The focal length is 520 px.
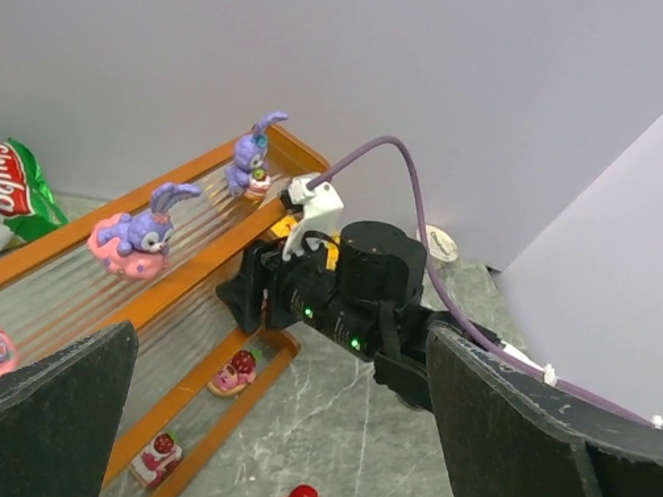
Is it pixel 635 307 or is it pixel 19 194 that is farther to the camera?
pixel 635 307

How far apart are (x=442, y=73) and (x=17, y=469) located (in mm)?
786

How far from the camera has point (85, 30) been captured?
62.5 cm

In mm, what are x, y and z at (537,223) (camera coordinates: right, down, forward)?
(416, -50, 1075)

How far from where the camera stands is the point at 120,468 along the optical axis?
1.348ft

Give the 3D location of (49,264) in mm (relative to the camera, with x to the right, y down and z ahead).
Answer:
(-208, 11, 366)

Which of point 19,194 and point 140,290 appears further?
point 19,194

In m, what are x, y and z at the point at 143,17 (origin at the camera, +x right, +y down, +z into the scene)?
(-0.231, -0.283, 0.631)

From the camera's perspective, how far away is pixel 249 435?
65.0cm

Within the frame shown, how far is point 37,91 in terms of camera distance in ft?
2.193

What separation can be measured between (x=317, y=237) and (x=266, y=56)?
1.106ft

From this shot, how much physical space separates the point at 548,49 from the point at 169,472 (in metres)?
0.768

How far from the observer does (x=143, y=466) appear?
21.04 inches

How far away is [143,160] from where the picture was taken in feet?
2.582

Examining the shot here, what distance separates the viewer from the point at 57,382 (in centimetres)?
9.8

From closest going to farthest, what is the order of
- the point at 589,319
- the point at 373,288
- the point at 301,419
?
the point at 373,288, the point at 301,419, the point at 589,319

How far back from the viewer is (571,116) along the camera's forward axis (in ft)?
2.893

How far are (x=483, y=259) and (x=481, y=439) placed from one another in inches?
42.60

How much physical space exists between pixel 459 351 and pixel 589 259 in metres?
0.975

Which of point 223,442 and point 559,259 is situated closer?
point 223,442

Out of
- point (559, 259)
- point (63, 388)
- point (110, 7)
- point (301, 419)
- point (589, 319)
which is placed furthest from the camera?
point (559, 259)

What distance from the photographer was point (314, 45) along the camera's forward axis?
0.708m

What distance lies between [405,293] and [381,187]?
545mm
